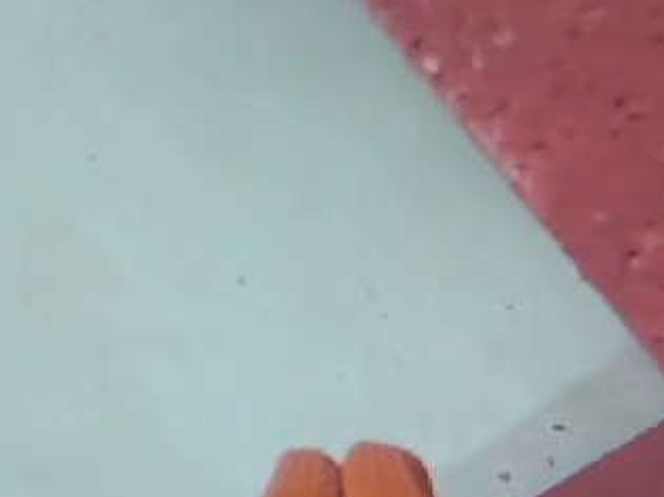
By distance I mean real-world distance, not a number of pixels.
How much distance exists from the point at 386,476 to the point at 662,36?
0.213 ft

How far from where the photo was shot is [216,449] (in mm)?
233

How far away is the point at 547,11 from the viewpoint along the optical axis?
0.133 meters

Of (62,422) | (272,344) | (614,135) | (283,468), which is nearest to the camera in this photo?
(283,468)

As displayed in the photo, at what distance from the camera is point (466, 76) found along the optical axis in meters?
0.138

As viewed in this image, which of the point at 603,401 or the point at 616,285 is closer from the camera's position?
the point at 616,285

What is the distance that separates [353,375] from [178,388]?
1.66 inches

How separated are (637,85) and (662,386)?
3.21 inches

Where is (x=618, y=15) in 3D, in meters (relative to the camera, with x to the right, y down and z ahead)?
(0.036, -0.029, 0.130)

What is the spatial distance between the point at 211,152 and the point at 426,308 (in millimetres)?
54

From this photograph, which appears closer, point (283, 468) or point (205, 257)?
point (283, 468)

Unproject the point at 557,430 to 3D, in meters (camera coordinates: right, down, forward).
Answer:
(0.044, 0.036, 0.203)

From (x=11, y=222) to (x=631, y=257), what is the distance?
0.149 m

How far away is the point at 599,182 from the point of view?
0.443ft

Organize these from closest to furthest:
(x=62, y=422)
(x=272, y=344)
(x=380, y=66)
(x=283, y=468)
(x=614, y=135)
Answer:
(x=283, y=468), (x=614, y=135), (x=380, y=66), (x=272, y=344), (x=62, y=422)

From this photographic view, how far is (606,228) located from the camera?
13.6 centimetres

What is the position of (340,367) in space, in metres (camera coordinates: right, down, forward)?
(0.002, 0.025, 0.216)

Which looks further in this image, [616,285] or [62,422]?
[62,422]

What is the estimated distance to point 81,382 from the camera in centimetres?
24.1

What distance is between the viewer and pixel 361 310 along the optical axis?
0.692ft

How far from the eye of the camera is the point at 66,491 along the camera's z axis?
0.825 ft

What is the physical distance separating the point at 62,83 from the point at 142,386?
0.069 m

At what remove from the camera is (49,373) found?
24.3 cm
